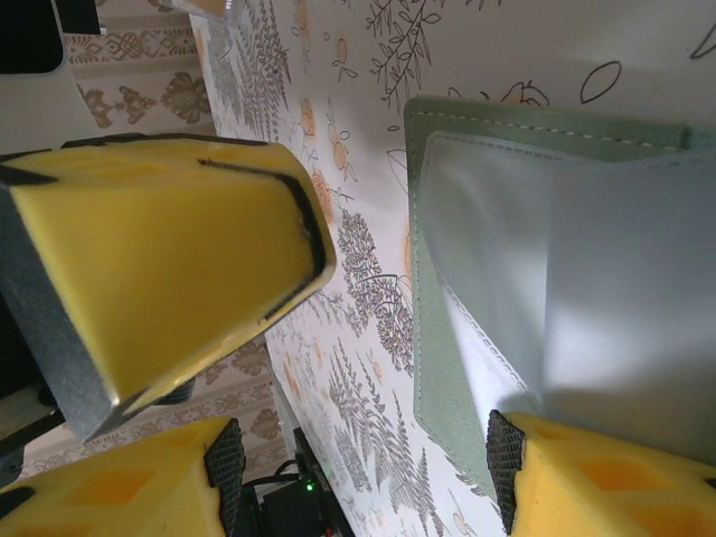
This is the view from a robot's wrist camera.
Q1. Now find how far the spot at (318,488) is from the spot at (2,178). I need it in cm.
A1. ~47.7 cm

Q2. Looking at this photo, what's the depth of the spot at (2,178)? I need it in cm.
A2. ~6.4 cm

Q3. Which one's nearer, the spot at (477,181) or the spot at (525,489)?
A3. the spot at (525,489)

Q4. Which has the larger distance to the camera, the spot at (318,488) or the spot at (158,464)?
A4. the spot at (318,488)

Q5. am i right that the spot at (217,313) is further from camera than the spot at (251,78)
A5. no

